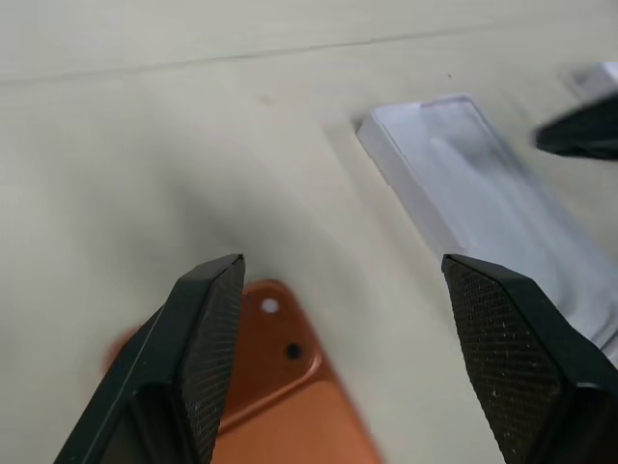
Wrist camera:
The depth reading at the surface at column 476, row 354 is 82 millimeters.
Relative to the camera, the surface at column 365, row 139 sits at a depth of 245 millimeters.
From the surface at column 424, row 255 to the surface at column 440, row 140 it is 85 millimeters.
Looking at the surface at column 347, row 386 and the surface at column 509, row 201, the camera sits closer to the surface at column 347, row 386.
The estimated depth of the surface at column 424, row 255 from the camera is 217 millimeters.
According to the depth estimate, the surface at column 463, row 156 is 251 millimeters from the camera.
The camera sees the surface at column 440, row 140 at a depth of 251 millimeters.
